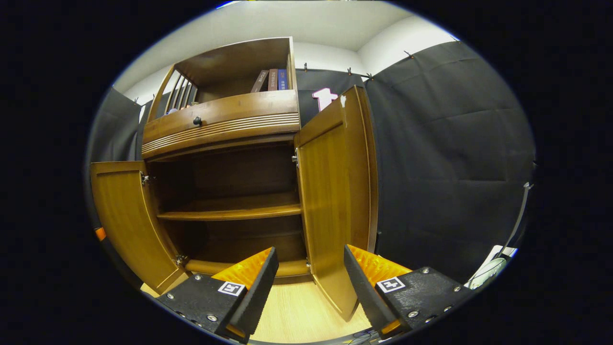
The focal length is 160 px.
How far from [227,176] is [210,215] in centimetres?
34.7

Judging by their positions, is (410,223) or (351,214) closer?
(351,214)

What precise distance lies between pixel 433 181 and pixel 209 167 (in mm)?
1292

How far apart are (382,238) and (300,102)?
1.428 meters

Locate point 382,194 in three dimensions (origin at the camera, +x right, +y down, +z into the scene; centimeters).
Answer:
(63.6, 17.3, 117.3)

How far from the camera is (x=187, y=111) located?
32.3 cm

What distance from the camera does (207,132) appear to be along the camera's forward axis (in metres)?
0.345

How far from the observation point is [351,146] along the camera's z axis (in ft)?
0.503

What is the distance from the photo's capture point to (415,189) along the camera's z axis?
0.861m

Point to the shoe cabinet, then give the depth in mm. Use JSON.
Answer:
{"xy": [224, 124], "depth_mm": 357}

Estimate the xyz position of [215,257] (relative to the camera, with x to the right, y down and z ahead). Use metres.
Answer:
(-0.437, 0.439, 0.533)

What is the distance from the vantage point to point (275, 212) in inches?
16.83

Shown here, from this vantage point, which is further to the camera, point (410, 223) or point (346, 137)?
point (410, 223)

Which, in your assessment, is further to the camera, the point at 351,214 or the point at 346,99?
the point at 351,214

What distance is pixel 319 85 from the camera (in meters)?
1.024

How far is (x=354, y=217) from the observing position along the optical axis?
16.5 centimetres

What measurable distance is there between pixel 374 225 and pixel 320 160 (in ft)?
0.502

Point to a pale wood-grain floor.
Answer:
(296, 307)

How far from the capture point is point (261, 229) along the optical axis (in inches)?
31.62
